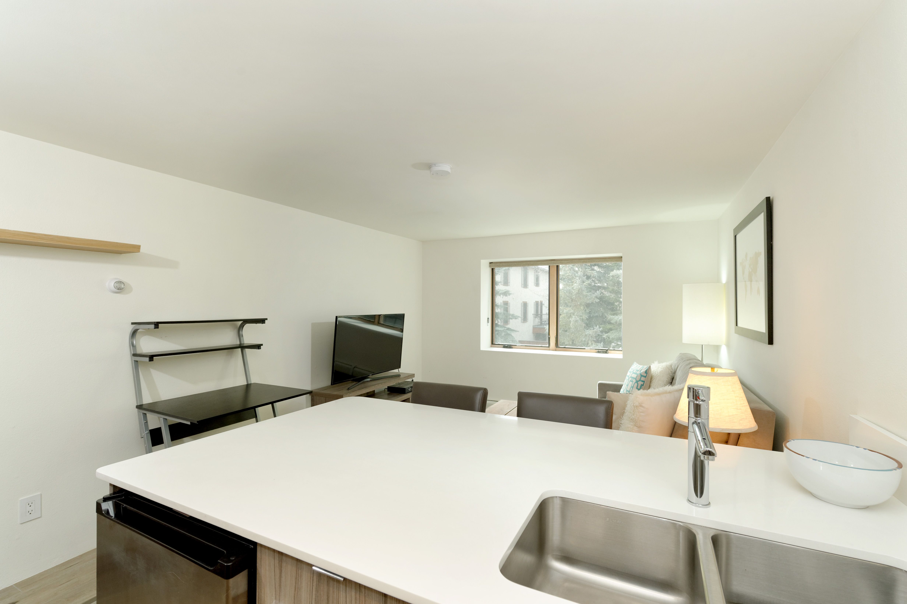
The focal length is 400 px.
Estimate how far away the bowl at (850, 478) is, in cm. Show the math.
Edge pixels: (784, 452), (900, 479)
Actual span ≈ 28.3 cm
Span in the image = √((900 − 784)² + (479 − 452)²) = 119 px
Distance = focal length × actual span / span in the image = 400 × 28.3 / 119 = 95.1 cm
